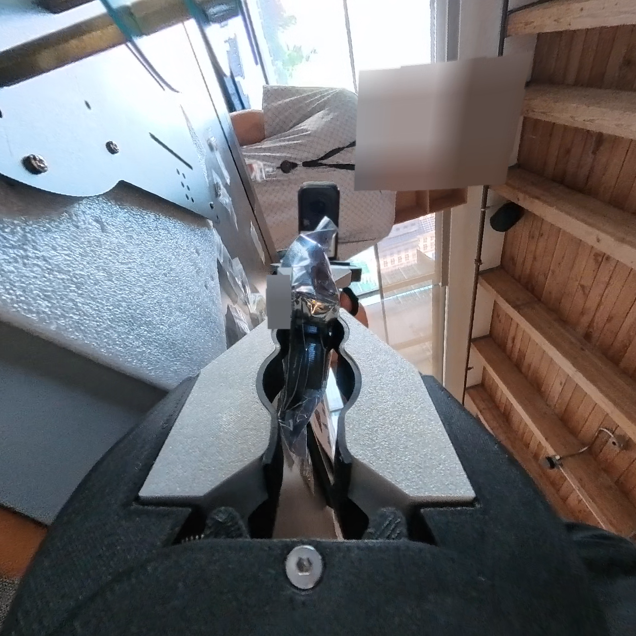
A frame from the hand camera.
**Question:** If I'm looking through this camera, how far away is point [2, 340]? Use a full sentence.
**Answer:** The distance between the camera and point [2, 340] comes out to 8 cm.

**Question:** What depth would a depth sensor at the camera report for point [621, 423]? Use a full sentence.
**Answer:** The distance from the camera to point [621, 423] is 255 cm.

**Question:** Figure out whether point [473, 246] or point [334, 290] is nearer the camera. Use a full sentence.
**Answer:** In the depth comparison of point [334, 290] and point [473, 246], the closer one is point [334, 290].

